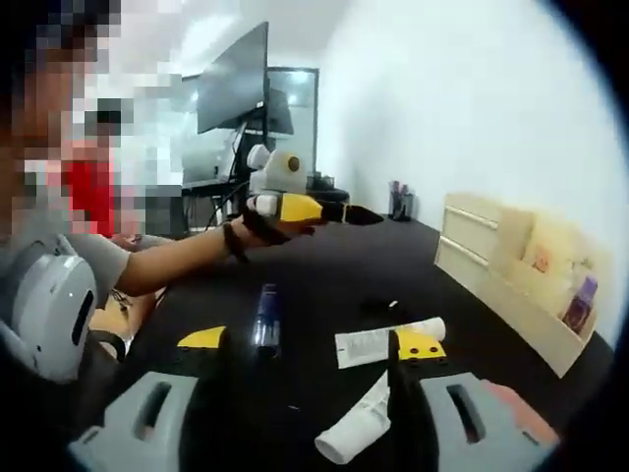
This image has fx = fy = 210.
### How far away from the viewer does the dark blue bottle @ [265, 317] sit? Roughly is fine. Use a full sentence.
Along the camera's viewing axis, the dark blue bottle @ [265, 317] is 191 mm out.

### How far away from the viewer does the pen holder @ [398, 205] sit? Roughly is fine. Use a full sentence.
From where the picture was taken, the pen holder @ [398, 205] is about 702 mm away.

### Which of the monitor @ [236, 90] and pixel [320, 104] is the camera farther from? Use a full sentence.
Between the monitor @ [236, 90] and pixel [320, 104], the object deeper in the scene is pixel [320, 104].

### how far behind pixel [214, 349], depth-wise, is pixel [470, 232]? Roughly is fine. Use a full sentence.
The extra depth of pixel [470, 232] over pixel [214, 349] is 187 mm.

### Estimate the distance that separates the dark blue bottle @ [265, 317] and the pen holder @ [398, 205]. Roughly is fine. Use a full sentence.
Going straight from the dark blue bottle @ [265, 317] to the pen holder @ [398, 205] covers 651 mm.

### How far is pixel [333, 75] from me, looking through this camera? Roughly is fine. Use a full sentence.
The z-distance from the camera to pixel [333, 75] is 1527 mm.

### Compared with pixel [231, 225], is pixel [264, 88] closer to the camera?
no

